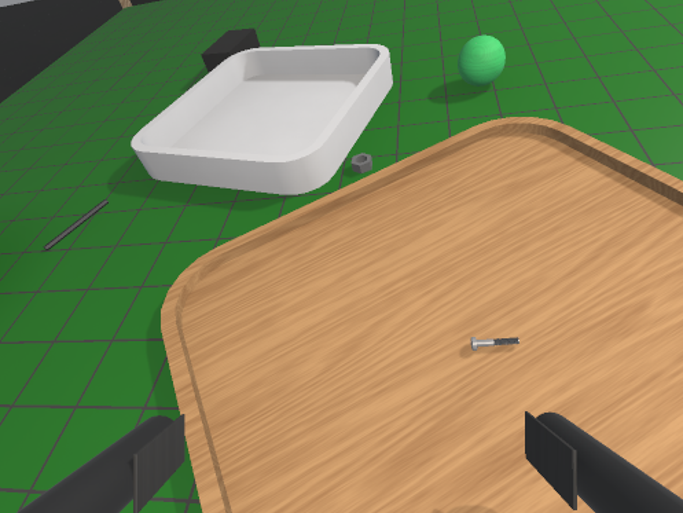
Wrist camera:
- Depth of the bolt at x=492, y=341 from the viewer? (Unit: cm) Tell me briefly.
- About 17.8 cm.
- What's the z-distance of the ball at x=481, y=61 from the camera? (Unit: cm) Tell me briefly.
- It's about 31.6 cm away.
- Check if the block at x=230, y=47 is closer to camera than pixel x=268, y=462. Answer yes or no.
- No.
- Compare the depth of pixel x=131, y=328 and the tray at x=426, y=427; which is closer to the camera? Tell me briefly.
- The tray at x=426, y=427, I think.
